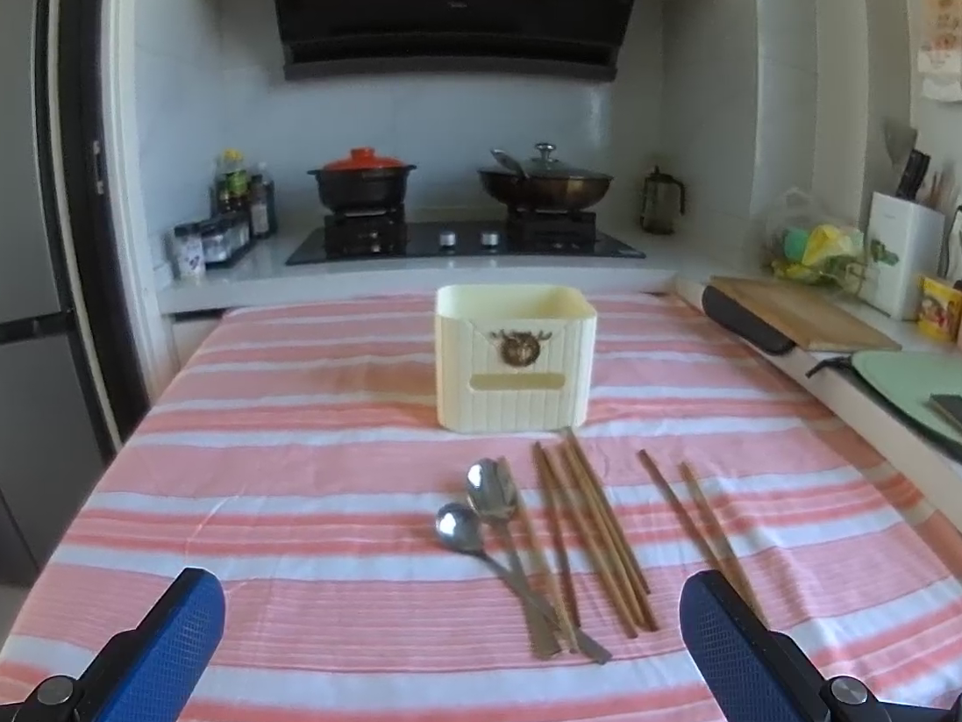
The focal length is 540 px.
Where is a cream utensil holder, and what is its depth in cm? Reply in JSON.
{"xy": [510, 347], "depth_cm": 51.9}
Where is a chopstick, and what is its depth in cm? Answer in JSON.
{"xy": [535, 549], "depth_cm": 40.6}
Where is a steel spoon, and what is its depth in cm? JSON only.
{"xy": [457, 525], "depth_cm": 40.9}
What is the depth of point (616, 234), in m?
1.328
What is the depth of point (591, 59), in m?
1.185
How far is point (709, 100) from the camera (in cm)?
108.3
